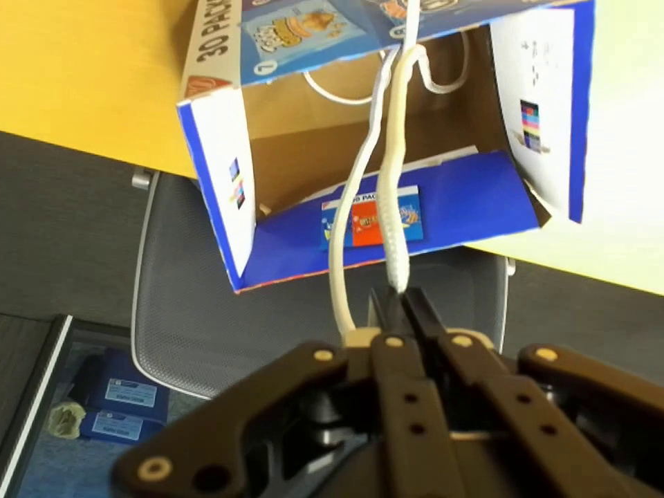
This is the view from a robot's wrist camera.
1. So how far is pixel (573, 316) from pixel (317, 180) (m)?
Approximately 2.44 m.
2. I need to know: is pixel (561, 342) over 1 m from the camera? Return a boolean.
True
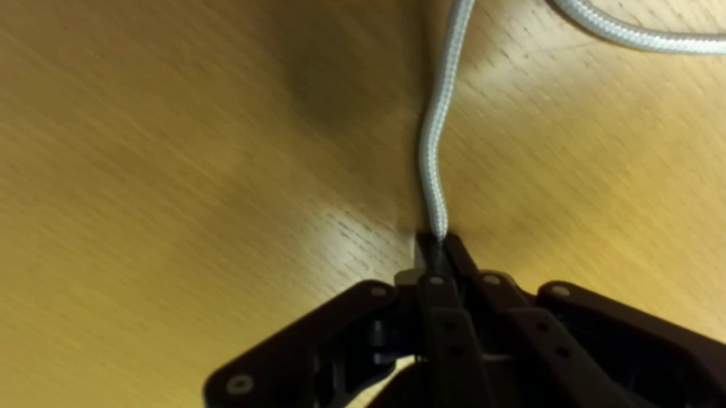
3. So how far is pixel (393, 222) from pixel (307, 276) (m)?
Approximately 0.05 m.
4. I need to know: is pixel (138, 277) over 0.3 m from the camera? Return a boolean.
False
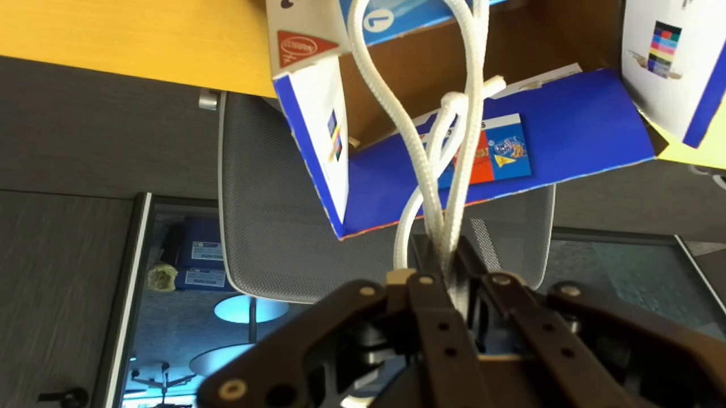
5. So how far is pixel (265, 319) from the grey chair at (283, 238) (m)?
Approximately 3.43 m.
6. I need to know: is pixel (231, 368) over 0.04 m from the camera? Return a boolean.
True
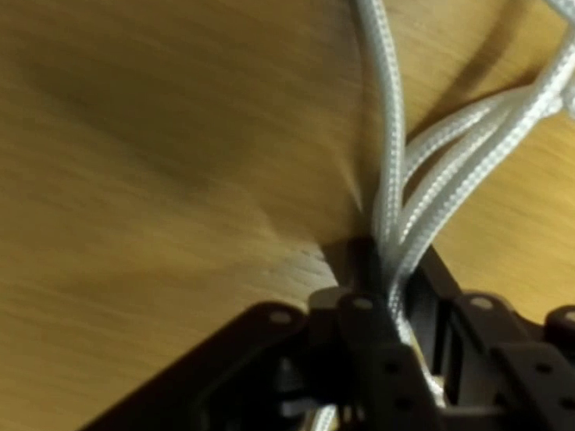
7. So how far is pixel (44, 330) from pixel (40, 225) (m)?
Approximately 0.04 m.
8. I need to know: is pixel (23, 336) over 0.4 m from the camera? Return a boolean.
False
